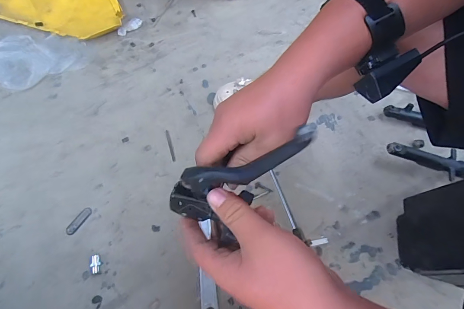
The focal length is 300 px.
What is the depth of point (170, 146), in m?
0.814
